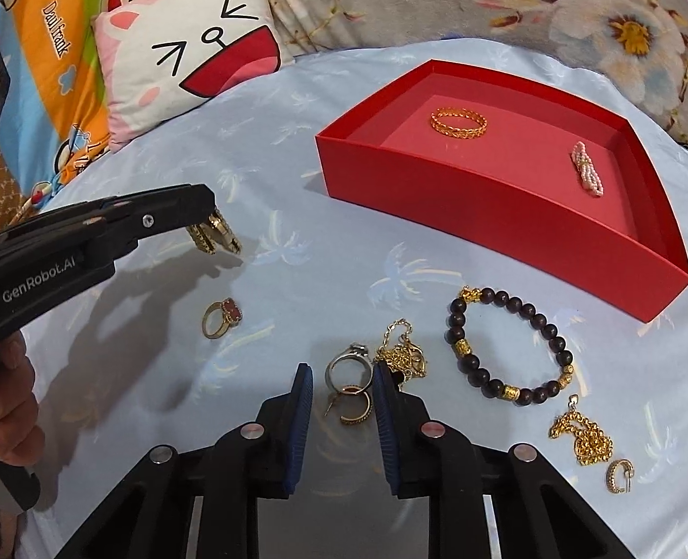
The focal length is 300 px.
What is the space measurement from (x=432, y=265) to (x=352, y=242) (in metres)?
0.049

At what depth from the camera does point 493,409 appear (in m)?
0.112

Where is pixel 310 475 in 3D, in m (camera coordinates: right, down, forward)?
(-0.014, 0.078, 0.104)

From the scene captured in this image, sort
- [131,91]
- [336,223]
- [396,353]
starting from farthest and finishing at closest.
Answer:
[131,91] → [336,223] → [396,353]

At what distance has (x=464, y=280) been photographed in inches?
6.12

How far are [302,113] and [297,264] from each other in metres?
0.236

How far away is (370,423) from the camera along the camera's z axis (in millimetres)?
116

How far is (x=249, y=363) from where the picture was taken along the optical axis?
0.139 meters

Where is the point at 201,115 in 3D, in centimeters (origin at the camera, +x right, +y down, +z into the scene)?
(-22.2, -26.2, 39.2)

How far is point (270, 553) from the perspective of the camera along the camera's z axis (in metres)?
0.082

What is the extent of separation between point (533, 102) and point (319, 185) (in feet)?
0.871

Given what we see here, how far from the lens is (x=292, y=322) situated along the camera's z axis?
0.151 metres

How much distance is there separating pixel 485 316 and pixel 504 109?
0.281 meters

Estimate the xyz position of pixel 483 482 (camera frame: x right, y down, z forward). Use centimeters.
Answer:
(3.7, 5.3, 6.0)

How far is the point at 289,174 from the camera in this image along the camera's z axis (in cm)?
23.6

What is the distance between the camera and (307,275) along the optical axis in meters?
0.169

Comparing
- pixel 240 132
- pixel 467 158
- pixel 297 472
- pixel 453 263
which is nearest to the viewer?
pixel 297 472

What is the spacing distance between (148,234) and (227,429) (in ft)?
0.300

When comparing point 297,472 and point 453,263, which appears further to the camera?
point 453,263

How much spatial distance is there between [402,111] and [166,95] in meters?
0.397

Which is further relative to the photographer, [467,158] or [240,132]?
[240,132]

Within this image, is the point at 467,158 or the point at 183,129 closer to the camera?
the point at 467,158

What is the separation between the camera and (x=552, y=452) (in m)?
0.094
